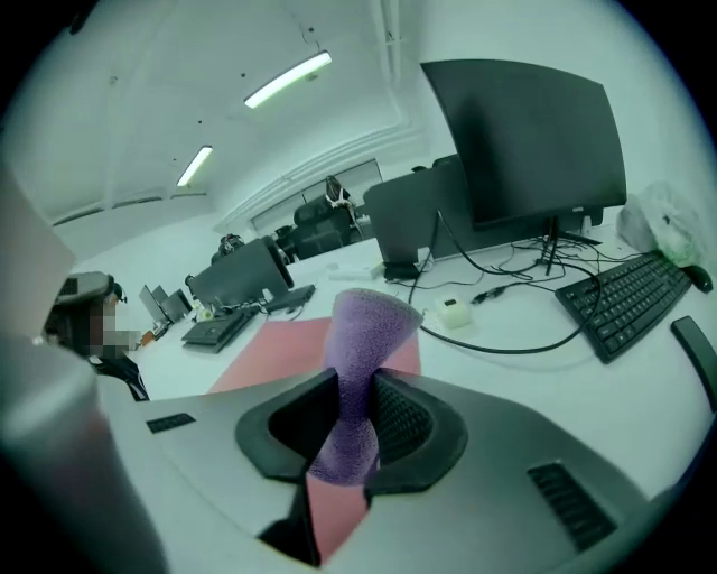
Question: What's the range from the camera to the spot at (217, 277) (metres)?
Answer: Somewhere near 0.709 metres.

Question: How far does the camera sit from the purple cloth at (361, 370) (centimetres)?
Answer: The purple cloth at (361, 370) sits about 9.2 centimetres away.

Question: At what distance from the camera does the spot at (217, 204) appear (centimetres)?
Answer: Somewhere near 366.8 centimetres.

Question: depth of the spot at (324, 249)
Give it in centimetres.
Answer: I'd estimate 129.5 centimetres.

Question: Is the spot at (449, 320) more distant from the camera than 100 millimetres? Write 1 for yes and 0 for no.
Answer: 1

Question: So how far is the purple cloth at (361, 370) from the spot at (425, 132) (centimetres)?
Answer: Roughly 376.6 centimetres.

